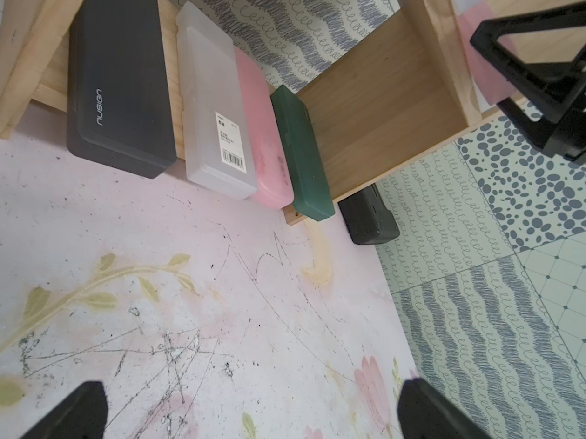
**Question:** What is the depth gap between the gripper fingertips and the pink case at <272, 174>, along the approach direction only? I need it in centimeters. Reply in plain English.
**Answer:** Depth-wise, along the approach, the pink case at <272, 174> lies in front of the fingers by 27.7 centimeters.

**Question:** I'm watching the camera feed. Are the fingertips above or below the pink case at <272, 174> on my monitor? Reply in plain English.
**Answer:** In the image, the fingertips are below the pink case at <272, 174>.

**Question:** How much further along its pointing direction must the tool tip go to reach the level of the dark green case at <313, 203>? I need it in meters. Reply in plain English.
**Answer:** Depth-wise, along the approach, the dark green case at <313, 203> lies in front of the fingers by 0.308 meters.

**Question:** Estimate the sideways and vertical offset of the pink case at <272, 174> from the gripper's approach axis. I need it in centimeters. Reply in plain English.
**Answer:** To line the gripper up with the pink case at <272, 174> in its own frame, it should move 2.3 centimeters right and 2.9 centimeters down.

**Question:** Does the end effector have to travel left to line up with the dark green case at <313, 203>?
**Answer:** no

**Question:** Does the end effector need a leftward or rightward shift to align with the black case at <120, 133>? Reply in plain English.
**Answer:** With respect to the fingers, the black case at <120, 133> is located on the left.

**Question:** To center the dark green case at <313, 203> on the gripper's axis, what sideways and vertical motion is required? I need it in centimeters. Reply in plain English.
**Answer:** The in-plane displacement from the gripper axis to the dark green case at <313, 203> amounts to 7.8 centimeters right and 7.6 centimeters down.

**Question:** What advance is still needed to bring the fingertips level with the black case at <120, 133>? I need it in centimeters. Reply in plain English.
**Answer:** In the pointing direction, the distance still to close between the jaws and the black case at <120, 133> is 14.3 centimeters.

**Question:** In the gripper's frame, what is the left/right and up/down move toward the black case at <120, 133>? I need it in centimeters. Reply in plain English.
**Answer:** To line the gripper up with the black case at <120, 133> in its own frame, it should move 8.6 centimeters left and 4.3 centimeters up.

